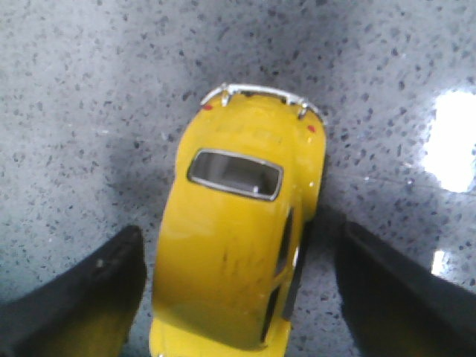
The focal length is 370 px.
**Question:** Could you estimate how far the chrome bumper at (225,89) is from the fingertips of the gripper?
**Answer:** My estimate: 59mm.

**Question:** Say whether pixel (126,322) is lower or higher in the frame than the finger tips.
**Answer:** Pixel (126,322) is lower in the frame.

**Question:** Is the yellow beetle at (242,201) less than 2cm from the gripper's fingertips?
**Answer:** No

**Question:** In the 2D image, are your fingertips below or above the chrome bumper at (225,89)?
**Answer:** The fingertips appear below the chrome bumper at (225,89) in the 2D image.

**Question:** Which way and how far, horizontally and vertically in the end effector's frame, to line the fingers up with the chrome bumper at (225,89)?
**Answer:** It's 4mm left and 52mm up.

